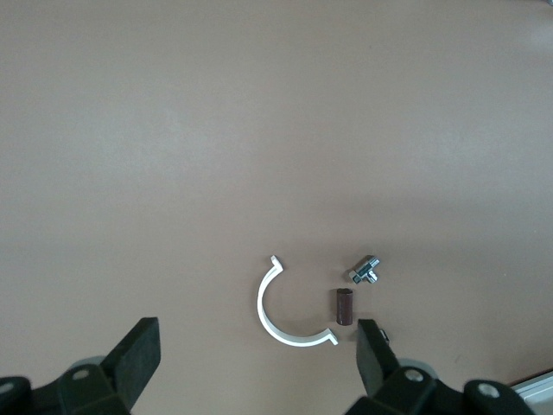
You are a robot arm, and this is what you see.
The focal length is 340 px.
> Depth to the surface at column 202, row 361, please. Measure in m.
0.637 metres
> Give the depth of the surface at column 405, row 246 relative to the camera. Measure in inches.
24.3 inches
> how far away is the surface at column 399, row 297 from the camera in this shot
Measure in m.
0.629 metres
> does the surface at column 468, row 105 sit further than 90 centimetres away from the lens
no
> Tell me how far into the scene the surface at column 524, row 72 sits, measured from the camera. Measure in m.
0.582 metres
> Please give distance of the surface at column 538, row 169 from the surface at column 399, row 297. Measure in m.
0.344 metres
